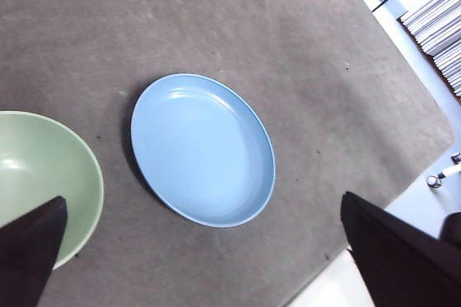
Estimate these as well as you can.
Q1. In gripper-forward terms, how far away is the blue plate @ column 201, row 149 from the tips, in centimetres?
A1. 31.7 centimetres.

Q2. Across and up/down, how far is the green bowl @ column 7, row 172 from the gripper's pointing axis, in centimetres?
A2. Left: 18.1 centimetres, down: 9.7 centimetres.

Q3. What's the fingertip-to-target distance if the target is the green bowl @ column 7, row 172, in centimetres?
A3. 28.4 centimetres.

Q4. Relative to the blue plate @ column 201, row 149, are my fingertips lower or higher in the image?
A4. Lower.

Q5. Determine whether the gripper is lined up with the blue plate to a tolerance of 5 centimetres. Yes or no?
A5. No.

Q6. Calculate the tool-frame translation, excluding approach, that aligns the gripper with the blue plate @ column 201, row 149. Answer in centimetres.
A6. Left: 0.6 centimetres, down: 13.3 centimetres.

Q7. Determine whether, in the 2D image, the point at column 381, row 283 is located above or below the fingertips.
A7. Below.

